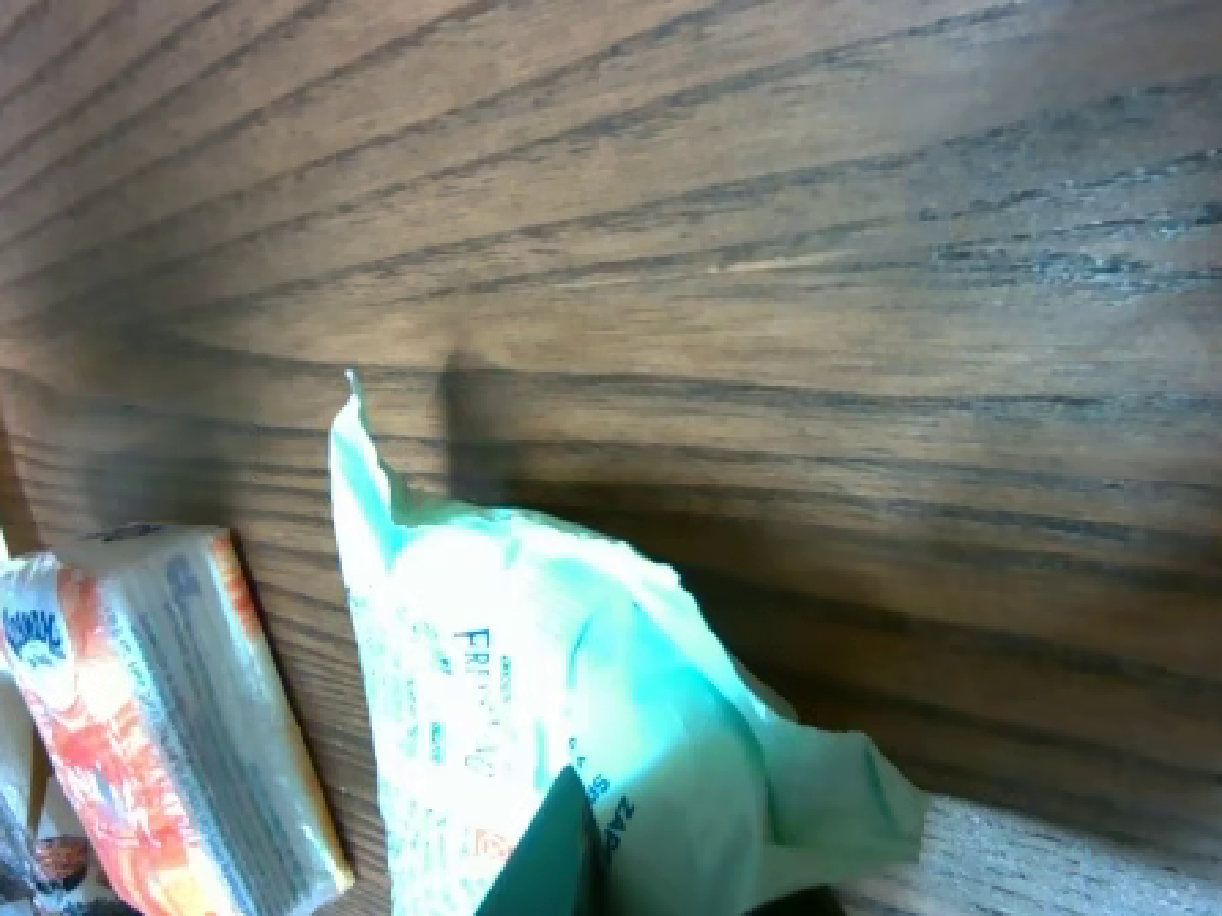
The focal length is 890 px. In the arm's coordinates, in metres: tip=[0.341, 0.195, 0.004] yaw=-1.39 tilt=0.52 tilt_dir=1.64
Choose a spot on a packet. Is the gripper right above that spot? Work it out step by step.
Packet: at (124, 605)
Going straight down, the gripper lands at: (739, 739)
Gap right in the picture ≈ -0.100 m
Gap up in the picture ≈ -0.002 m
Picture right, in the arm's axes = (cos(yaw), sin(yaw)) = (cos(-1.39), sin(-1.39)) = (0.180, -0.984)
Picture up, in the arm's axes = (-sin(yaw), cos(yaw)) = (0.984, 0.180)
Move = gap right × picture right + gap up × picture up = -0.100 × (0.180, -0.984) + (-0.002) × (0.984, 0.180) = (-0.020, 0.098) m
New position = tip + move = (0.341, 0.195) + (-0.020, 0.098) = (0.321, 0.293) m
Length of the move = √((-0.020)² + 0.098²) = 0.100 m
Lined up (within 0.02 m)? 0.100 ≥ 0.02, so no
